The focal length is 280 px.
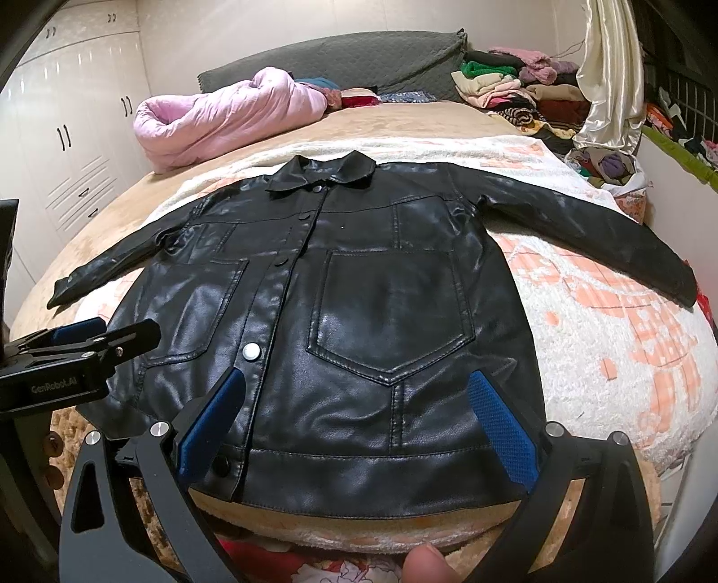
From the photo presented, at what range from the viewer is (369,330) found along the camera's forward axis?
0.212 m

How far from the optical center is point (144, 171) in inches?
72.57

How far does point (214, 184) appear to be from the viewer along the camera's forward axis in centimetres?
56.2

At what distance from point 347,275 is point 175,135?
107.7 centimetres

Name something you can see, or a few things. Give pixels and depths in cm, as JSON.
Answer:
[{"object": "jacket", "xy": [359, 291], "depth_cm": 24.2}]

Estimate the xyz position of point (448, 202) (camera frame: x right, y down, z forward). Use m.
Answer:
(0.115, -0.113, 0.320)

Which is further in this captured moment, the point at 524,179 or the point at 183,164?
the point at 183,164

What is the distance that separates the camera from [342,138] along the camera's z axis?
77.4cm

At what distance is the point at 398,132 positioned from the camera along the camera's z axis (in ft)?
2.555

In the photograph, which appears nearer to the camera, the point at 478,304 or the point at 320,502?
the point at 320,502

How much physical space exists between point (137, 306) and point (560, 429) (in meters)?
0.382

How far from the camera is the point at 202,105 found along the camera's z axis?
2.546ft

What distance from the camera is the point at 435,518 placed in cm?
11.9

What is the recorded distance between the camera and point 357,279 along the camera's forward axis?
0.253 meters

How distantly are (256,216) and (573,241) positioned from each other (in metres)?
0.418

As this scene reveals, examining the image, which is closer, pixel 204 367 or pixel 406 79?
pixel 204 367

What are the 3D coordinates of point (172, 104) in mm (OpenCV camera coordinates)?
(-843, -853, 805)

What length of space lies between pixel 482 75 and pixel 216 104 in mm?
1475
